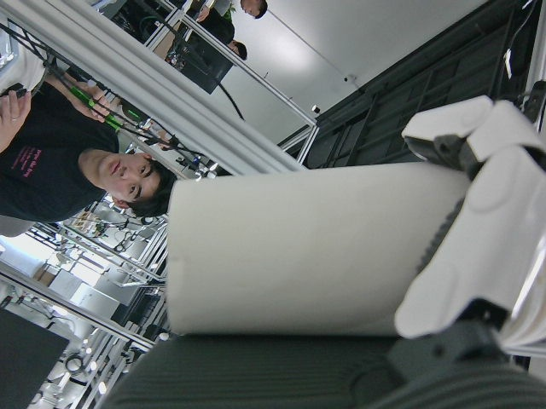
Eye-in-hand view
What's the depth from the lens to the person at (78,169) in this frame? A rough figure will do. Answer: About 127 centimeters.
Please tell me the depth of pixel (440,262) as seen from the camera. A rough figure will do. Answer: It's 9 centimeters away.
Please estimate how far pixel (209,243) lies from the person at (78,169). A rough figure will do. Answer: ~132 centimeters
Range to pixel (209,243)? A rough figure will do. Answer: The depth is 11 centimeters.
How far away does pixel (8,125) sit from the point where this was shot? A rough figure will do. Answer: Looks like 96 centimeters.
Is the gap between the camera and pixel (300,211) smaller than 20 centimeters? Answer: Yes.
